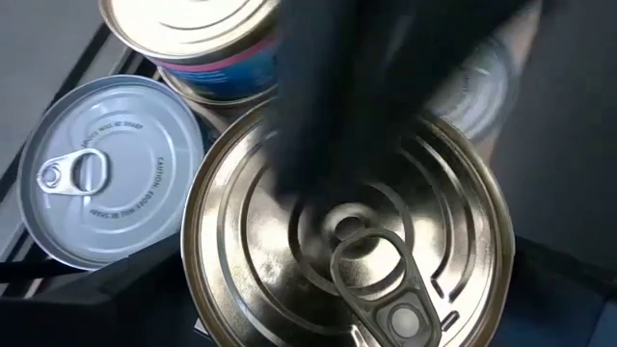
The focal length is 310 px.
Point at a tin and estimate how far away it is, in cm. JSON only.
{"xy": [208, 40], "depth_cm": 11.3}
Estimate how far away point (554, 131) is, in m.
0.218
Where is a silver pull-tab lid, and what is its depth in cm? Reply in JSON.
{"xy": [56, 172], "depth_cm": 13.6}
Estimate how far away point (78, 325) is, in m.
0.049
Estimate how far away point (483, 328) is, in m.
0.069
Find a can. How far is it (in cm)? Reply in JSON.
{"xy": [255, 253], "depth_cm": 7.8}
